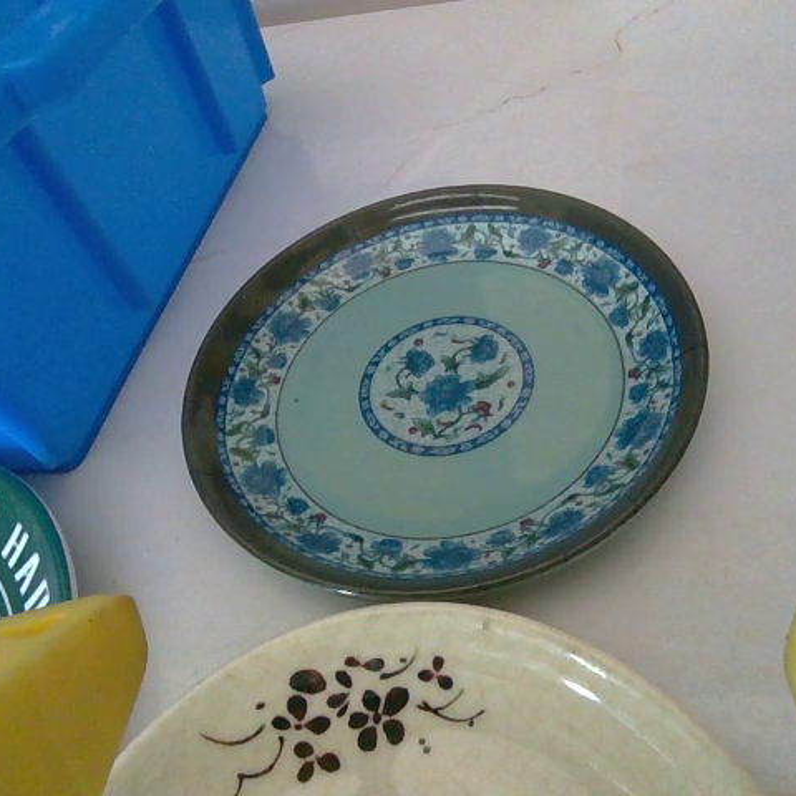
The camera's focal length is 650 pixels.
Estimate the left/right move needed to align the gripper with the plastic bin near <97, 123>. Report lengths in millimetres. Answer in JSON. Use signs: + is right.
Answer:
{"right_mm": -113}
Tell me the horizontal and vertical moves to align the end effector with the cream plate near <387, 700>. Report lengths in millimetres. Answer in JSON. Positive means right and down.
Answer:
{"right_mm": -17, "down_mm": 50}
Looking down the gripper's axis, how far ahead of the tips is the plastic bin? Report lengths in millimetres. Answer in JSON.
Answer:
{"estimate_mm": 145}
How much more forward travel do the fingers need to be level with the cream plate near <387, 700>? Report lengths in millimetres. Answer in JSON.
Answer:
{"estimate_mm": 28}
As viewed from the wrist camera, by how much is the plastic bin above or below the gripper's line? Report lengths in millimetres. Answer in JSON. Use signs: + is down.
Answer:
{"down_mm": -58}
